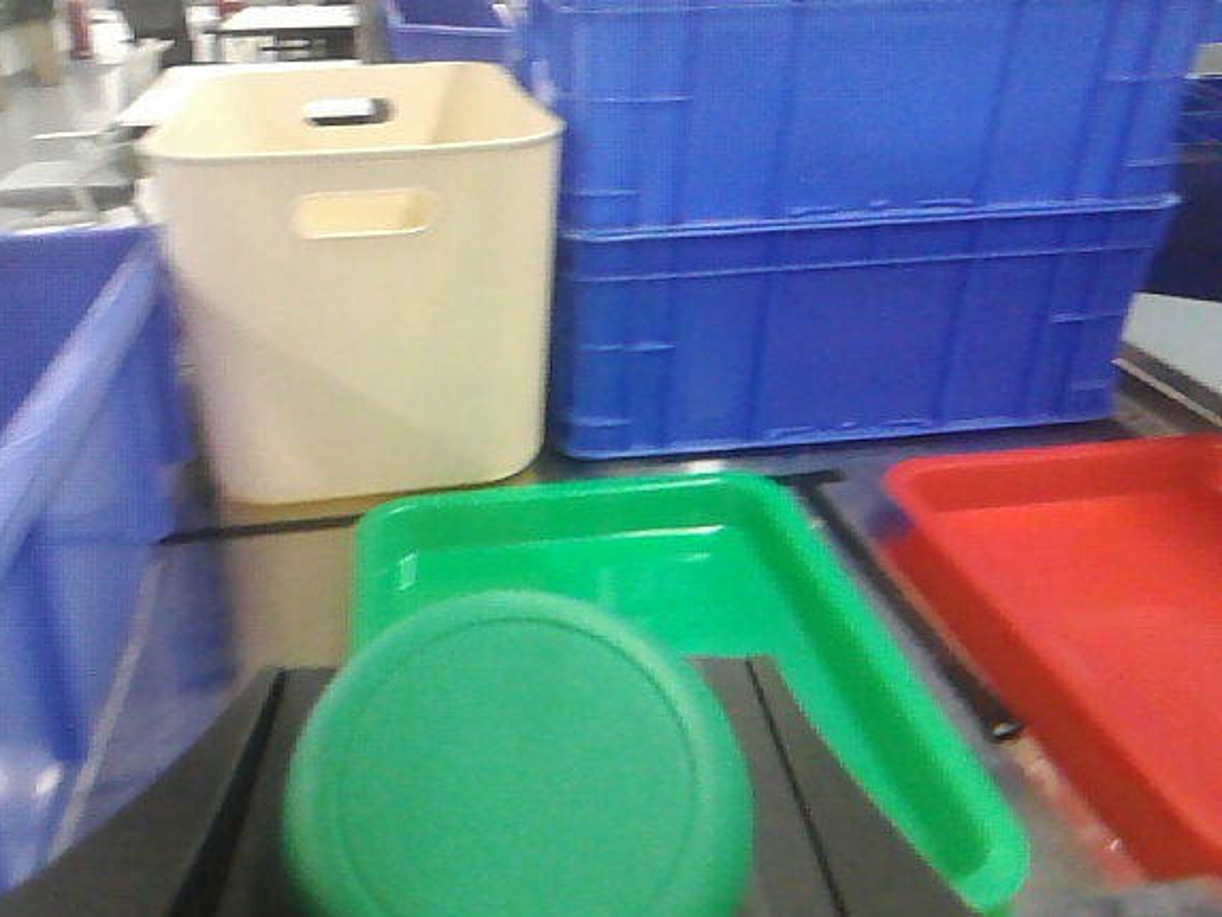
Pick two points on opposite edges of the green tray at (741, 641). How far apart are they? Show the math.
Real span ≈ 32.8 cm
Endpoints: (402, 499), (959, 733)
Span in pixels = √((959 − 402)² + (733 − 499)²) = 604 px
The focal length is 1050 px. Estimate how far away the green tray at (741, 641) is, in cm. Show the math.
Distance = focal length × real span / span in pixels = 1050 × 32.8 / 604 = 57.0 cm
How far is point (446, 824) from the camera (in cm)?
7.8
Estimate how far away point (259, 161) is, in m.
0.571
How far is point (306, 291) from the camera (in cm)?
61.3
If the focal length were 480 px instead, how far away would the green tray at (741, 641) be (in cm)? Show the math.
Distance = focal length × real span / span in pixels = 480 × 32.8 / 604 = 26.1 cm
